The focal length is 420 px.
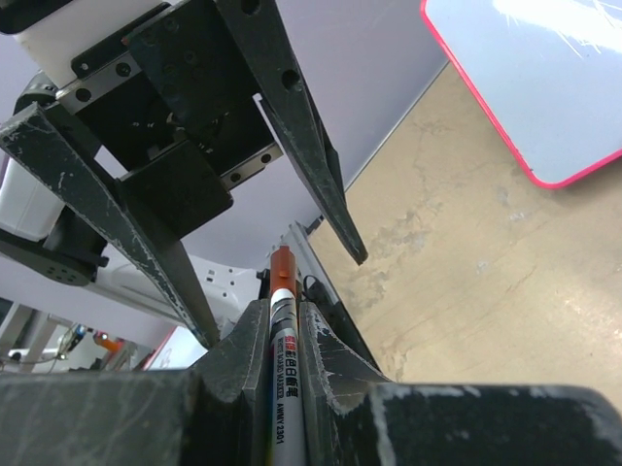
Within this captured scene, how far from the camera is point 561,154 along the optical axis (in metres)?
0.43

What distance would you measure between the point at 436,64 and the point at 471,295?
0.49 m

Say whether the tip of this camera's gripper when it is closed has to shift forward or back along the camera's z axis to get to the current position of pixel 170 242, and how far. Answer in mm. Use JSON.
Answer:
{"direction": "forward", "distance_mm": 59}

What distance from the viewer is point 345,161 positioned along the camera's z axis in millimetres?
839

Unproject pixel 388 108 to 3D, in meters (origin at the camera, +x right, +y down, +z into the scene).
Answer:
(0.145, -0.236, 0.808)

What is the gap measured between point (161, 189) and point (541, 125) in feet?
1.31

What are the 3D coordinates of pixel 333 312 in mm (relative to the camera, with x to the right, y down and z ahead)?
(34, 120, 641)

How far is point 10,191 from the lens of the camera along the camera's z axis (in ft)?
1.23

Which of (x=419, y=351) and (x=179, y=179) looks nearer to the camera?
(x=179, y=179)

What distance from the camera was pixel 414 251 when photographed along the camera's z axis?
1.936 feet

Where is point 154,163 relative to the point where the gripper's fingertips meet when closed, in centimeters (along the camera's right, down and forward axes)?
(-6.7, -6.2, 5.3)

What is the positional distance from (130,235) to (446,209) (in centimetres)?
48.3

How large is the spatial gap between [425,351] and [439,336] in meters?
0.03

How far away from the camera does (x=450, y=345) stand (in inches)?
18.94

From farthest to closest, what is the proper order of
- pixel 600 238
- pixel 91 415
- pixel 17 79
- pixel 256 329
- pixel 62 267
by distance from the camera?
pixel 17 79 > pixel 62 267 > pixel 600 238 > pixel 256 329 > pixel 91 415

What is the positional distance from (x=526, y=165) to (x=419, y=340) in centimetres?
23.2

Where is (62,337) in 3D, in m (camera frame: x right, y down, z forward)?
(-0.846, 0.355, 1.385)

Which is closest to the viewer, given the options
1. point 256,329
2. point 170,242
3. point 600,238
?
point 256,329

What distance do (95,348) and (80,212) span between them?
62.42 inches

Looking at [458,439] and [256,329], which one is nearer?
[458,439]

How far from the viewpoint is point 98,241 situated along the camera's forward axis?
47.8cm

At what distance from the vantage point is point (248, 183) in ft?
2.63

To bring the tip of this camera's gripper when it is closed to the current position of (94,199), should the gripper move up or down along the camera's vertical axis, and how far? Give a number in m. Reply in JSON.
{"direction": "up", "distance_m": 0.042}

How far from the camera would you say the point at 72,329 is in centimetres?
132.9

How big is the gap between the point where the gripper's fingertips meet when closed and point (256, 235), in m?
0.72

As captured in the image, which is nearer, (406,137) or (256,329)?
(256,329)

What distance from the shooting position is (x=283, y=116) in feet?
0.57
